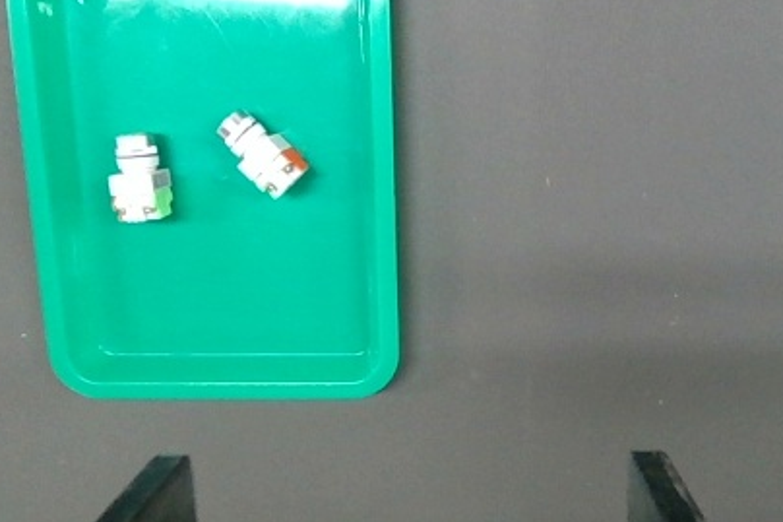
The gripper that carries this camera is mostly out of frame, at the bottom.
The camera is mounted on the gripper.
Looking down the gripper's axis, how far ahead of the tips is the green tray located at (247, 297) (centimeters)?
=> 41.3 centimetres.
what's the side-to-side gap from the fingers to the green tray
Report lengths in centimeters.
=> Left 15.6 centimetres.
